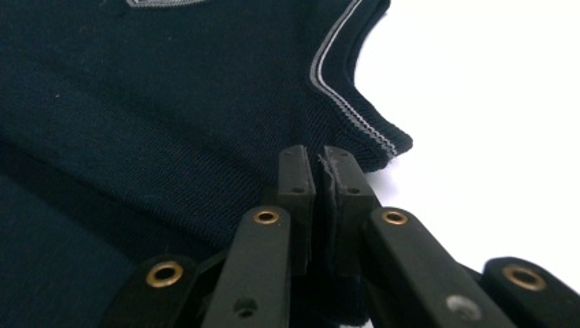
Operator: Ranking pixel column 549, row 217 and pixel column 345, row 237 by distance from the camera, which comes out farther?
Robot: pixel column 549, row 217
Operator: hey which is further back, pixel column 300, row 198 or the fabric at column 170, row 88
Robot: fabric at column 170, row 88
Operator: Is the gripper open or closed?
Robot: Nearly closed
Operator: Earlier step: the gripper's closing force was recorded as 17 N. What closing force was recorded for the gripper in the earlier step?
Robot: 17 N
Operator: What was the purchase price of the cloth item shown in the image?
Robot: The price of the cloth item cannot be determined from the photograph.
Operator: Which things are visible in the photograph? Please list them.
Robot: Dark stitched fabric, a black gripper, a white surface
